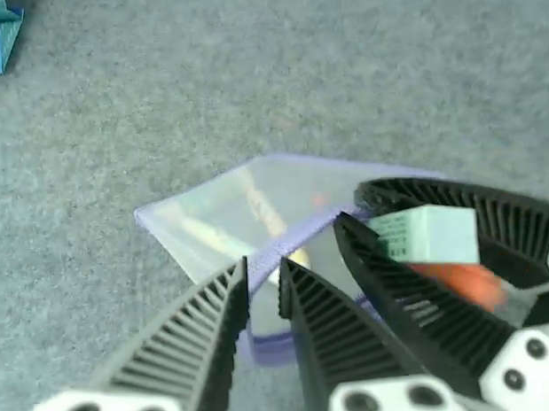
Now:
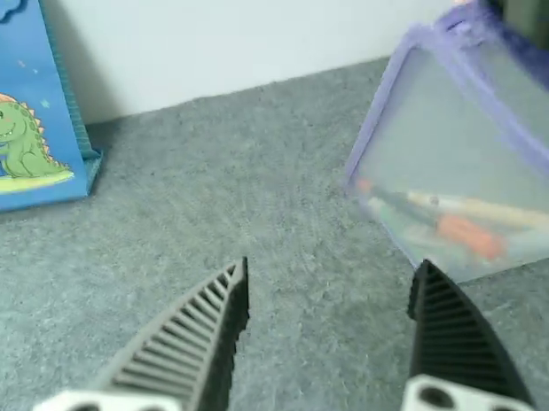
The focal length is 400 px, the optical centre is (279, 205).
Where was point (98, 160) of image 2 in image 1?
[17, 25]
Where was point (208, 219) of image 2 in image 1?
[157, 128]
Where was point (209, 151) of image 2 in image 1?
[163, 37]
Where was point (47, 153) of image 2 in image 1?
out of view
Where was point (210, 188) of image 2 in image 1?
[162, 87]
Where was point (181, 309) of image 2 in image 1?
on the gripper
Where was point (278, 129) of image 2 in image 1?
[252, 23]
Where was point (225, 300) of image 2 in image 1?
on the gripper
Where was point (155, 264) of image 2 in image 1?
[90, 175]
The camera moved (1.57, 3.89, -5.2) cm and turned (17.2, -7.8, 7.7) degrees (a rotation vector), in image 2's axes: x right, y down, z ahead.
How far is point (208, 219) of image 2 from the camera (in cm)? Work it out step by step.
Match in image 1: (157, 128)
Lens distortion: small
With the camera's turn undone = (157, 128) rotated by (-17.2, 7.8, -7.7) degrees = (214, 262)
Disparity in y = 262 - 219 = 43 px
Pixels from centre = 262 - 205 = 57 px
Depth = (focal length · move down - pixels from centre · move ahead) / disparity = (400 · 3.89 - 57 · (-5.2)) / 43 = (1556 - (-296.4)) / 43 = 1852.4 / 43 = 43.1 cm
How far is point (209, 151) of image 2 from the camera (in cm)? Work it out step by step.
Match in image 1: (163, 37)
Lens distortion: small
With the camera's turn undone = (163, 37) rotated by (-17.2, 7.8, -7.7) degrees = (215, 180)
Disparity in y = 180 - 151 = 29 px
Pixels from centre = 180 - 205 = -25 px
Depth = (focal length · move down - pixels from centre · move ahead) / disparity = (400 · 3.89 - (-25) · (-5.2)) / 29 = (1556 - 130) / 29 = 1426 / 29 = 49.2 cm
